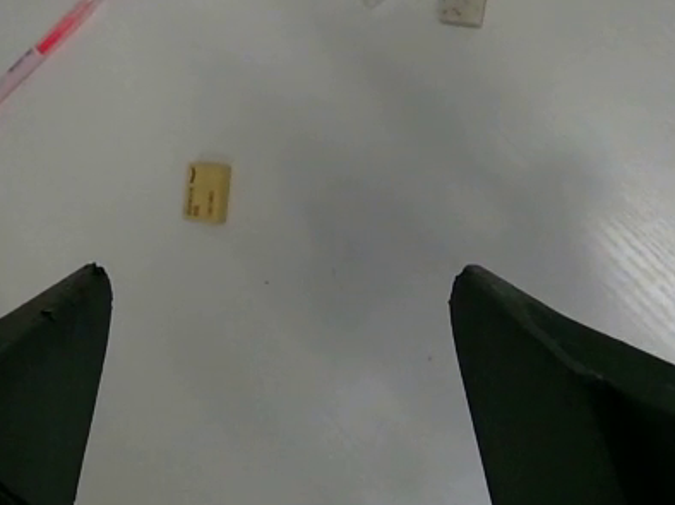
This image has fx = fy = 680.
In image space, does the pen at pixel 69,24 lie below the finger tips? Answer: no
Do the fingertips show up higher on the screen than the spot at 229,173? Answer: no
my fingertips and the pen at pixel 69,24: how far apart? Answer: 322 millimetres
